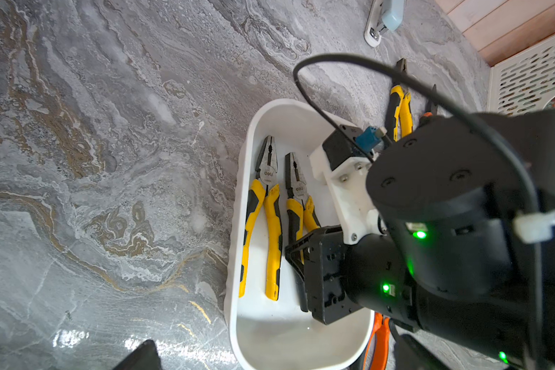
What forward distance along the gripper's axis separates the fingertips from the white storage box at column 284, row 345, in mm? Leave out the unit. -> 106
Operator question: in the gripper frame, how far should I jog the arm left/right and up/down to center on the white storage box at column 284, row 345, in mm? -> right 8 and down 150
